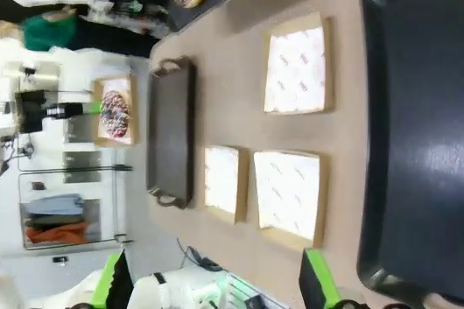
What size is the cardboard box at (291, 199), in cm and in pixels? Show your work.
Real size ≈ 14.8 cm
Opposite edges: (291, 152), (291, 248)
Size in pixels = 248 - 152 = 96 px
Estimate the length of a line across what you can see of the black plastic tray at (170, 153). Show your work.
Real size ≈ 41.1 cm
Opposite edges: (169, 205), (172, 59)
Size in pixels = √((172 - 169)² + (205 - 59)²) = 146 px
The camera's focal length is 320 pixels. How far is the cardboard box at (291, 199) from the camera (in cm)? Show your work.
Depth = focal length × real size / size in pixels = 320 × 14.8 / 96 = 49.3 cm
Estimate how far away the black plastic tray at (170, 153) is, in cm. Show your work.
Depth = focal length × real size / size in pixels = 320 × 41.1 / 146 = 90.1 cm
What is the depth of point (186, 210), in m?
0.81
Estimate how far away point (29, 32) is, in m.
2.17
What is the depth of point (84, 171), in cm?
393.3
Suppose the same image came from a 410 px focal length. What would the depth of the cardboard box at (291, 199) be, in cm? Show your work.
Depth = focal length × real size / size in pixels = 410 × 14.8 / 96 = 63.2 cm
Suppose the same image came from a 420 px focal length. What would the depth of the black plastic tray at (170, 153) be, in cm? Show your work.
Depth = focal length × real size / size in pixels = 420 × 41.1 / 146 = 118.2 cm
